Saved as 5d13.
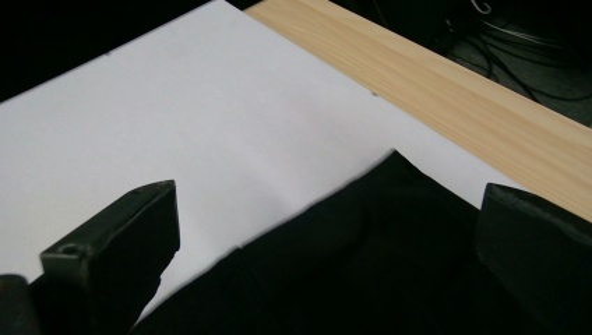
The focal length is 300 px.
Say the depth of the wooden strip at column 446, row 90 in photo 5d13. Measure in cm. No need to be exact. 25 cm
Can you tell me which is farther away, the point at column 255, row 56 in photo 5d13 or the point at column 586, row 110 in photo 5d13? the point at column 586, row 110 in photo 5d13
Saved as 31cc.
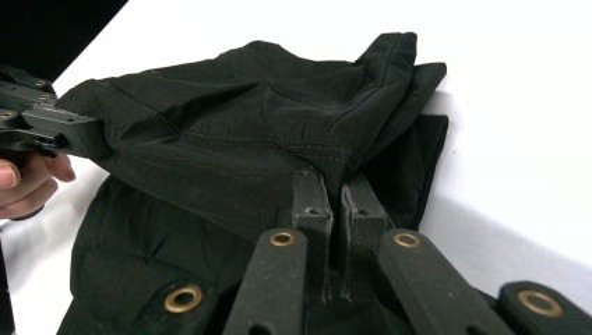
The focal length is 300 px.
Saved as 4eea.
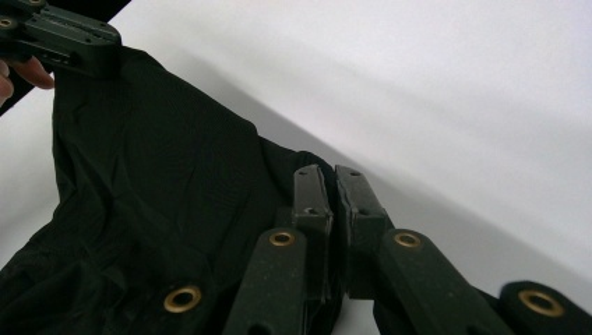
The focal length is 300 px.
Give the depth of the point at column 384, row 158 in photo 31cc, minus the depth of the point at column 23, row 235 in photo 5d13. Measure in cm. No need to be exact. -3 cm
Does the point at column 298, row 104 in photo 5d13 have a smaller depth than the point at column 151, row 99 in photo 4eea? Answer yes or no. no
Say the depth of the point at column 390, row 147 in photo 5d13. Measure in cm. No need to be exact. 19 cm
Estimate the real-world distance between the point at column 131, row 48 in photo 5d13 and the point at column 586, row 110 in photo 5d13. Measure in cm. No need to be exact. 137 cm
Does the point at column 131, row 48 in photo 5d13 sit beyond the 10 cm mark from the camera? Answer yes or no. yes
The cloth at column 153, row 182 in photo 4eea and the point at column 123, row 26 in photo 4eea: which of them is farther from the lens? the point at column 123, row 26 in photo 4eea
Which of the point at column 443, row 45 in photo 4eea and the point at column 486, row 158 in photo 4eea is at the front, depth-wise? the point at column 486, row 158 in photo 4eea
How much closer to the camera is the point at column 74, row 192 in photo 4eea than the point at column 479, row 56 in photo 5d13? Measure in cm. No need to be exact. 103 cm
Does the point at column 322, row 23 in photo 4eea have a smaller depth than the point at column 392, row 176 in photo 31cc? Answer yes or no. no
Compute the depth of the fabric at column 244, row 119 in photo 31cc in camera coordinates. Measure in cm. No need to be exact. 14 cm
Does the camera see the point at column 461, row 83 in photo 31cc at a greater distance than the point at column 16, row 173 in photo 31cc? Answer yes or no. no
